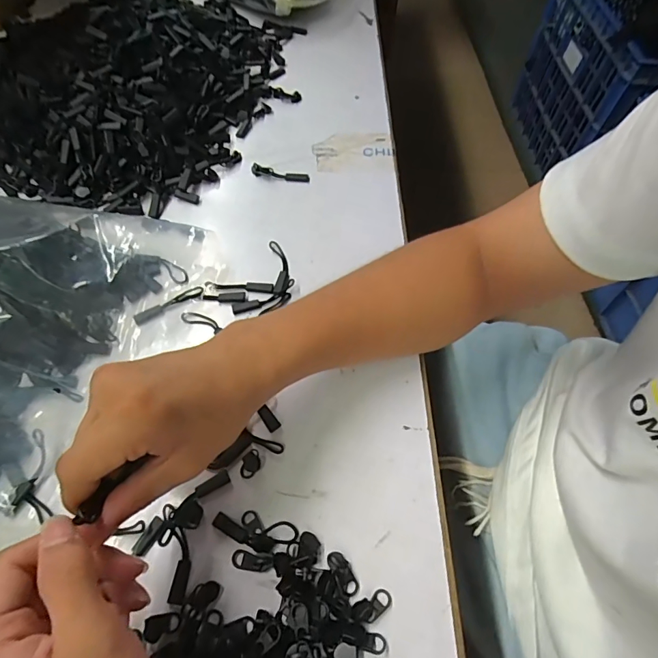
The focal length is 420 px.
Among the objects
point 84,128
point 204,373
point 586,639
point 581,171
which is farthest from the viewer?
point 84,128

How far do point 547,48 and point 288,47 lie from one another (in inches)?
52.36

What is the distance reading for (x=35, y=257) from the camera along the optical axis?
11.76 inches

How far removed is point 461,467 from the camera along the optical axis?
15.51 inches

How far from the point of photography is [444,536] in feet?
0.91

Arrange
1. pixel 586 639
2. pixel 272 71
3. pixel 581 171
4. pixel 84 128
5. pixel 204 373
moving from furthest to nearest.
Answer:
pixel 272 71 → pixel 84 128 → pixel 586 639 → pixel 581 171 → pixel 204 373

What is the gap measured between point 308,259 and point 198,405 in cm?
21.5

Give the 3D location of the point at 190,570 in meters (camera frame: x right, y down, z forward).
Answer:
(-0.088, 0.154, 0.268)

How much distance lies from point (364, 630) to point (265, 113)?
1.638 feet

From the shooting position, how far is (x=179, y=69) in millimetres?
462

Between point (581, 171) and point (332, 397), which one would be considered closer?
point (581, 171)

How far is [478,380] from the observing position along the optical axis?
433 millimetres

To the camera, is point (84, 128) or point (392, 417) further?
point (84, 128)

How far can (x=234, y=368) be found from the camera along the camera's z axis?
23.0 cm

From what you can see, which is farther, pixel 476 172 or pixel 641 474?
pixel 476 172

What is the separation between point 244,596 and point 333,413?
0.13m

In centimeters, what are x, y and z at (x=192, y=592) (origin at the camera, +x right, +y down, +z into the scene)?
(-8.4, 16.3, 26.0)

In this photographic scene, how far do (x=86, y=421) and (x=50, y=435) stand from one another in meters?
0.16

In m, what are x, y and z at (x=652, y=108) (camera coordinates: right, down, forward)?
(0.167, -0.114, 0.218)

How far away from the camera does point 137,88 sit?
43.7 cm

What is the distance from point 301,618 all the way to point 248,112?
1.593 feet

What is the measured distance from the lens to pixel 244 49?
538mm

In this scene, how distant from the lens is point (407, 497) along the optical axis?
0.950 ft
